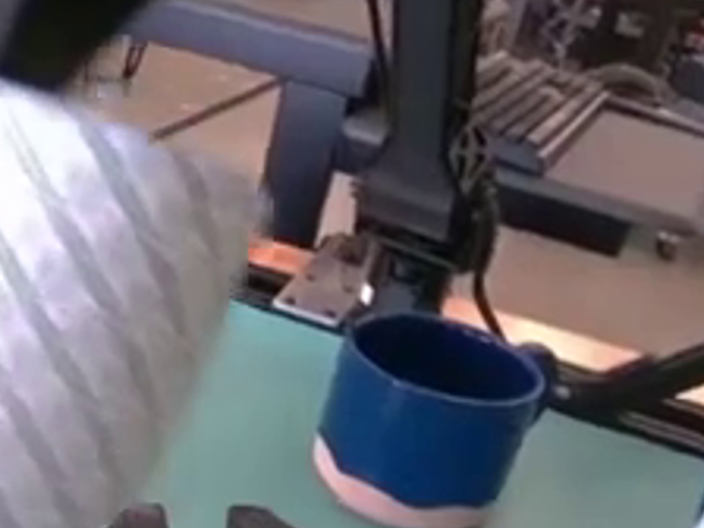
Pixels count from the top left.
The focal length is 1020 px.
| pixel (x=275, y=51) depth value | 1179 millimetres. |
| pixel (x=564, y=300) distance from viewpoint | 3362 millimetres. |
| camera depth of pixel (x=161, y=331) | 197 millimetres. |
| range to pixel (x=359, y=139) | 1142 millimetres. |
